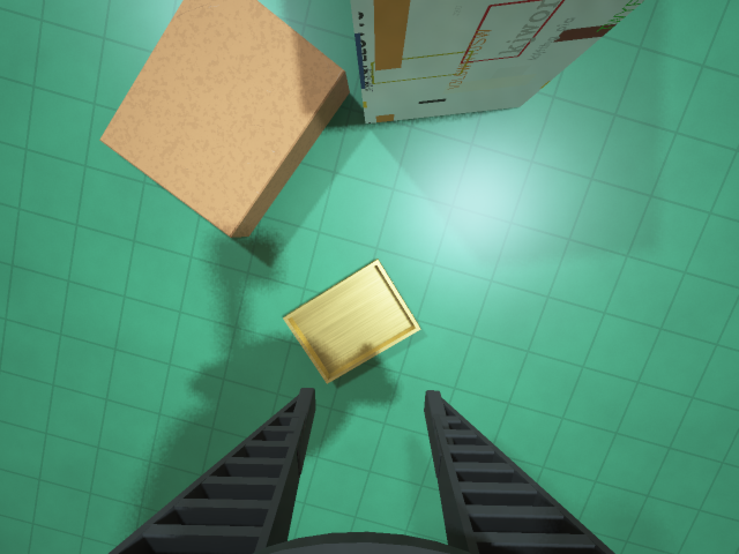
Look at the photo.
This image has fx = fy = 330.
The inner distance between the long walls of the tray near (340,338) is 0.047 m.
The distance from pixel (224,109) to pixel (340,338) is 0.146 m.
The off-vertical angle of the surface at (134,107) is 90°.
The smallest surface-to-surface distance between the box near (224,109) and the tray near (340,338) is 0.055 m.
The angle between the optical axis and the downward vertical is 8°.
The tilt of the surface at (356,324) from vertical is 90°.
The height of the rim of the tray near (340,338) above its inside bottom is 0.008 m.
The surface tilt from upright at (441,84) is 0°.
